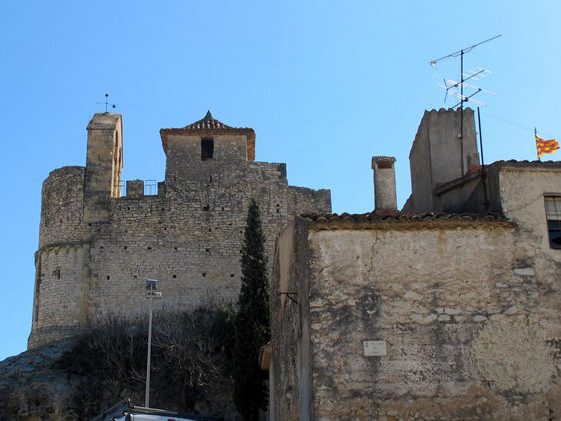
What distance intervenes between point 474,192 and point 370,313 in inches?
149

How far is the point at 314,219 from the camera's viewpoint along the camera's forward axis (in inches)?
599

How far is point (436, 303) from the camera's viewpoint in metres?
14.9

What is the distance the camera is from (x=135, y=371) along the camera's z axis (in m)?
34.4

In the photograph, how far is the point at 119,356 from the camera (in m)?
35.7

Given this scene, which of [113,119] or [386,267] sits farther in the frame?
[113,119]

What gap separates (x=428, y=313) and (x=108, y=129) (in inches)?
1261

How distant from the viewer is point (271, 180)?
44178mm

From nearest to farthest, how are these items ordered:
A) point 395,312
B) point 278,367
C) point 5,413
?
point 395,312, point 278,367, point 5,413

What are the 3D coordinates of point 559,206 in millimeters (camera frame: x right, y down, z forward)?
(5227, -73, 16061)

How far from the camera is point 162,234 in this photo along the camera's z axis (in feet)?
139

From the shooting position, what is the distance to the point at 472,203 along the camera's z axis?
665 inches

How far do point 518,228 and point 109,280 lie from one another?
94.8 ft

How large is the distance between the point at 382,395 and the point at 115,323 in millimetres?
25884

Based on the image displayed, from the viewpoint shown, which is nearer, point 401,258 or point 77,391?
point 401,258

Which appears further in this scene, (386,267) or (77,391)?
(77,391)

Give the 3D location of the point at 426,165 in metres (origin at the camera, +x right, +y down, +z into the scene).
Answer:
(3.36, -1.04, 19.58)

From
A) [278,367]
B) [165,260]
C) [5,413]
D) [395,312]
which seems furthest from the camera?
[165,260]

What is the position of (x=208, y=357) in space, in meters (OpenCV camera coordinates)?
(-2.95, 6.02, 34.27)

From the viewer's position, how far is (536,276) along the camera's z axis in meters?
15.3

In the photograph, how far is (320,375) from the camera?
1425 cm

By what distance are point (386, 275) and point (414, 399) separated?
7.16 feet

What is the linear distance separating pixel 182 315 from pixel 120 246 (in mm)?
5332
